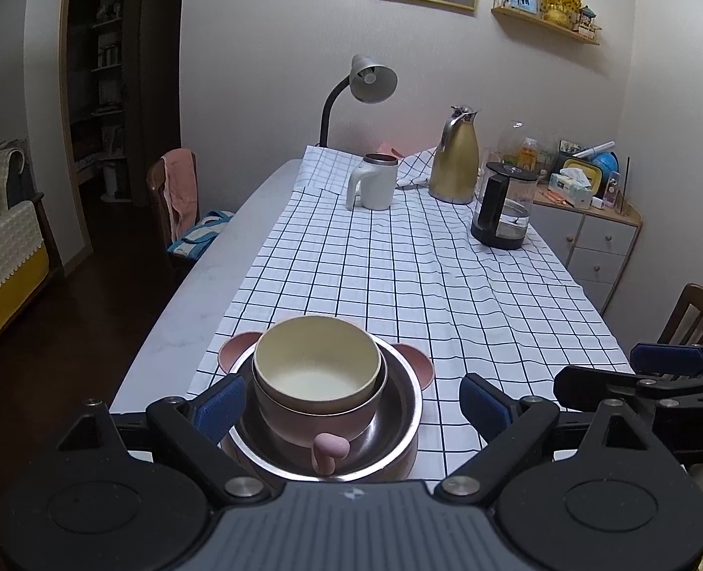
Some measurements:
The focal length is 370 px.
how about point (191,21), is it farther than 80 cm from the camera
True or false?
Answer:
true
how about the small pink handle at (330,448), is it farther than 30 cm from the camera
True or false?
Answer:
false
how about the pink bowl at (307,419), is it farther than 40 cm from the camera
True or false?
Answer:
false
how about the gold jug at (455,157), is it farther than 200 cm from the camera
True or false?
Answer:
false
how about point (184,117), is it farther than 70 cm from the camera
True or false?
Answer:
true
how about point (108,165), is it farther than 620 cm from the camera
True or false?
Answer:
false
I want to know how far the drawer cabinet at (593,242) is from the camera. Answer in a sentence.
Answer:
I'd estimate 115.6 cm.
What's the front-to-back distance from the white mug at (371,182) to the chair at (158,179), relative to the camera? Answer in a sentence.
Answer:
Depth difference is 20.0 cm.
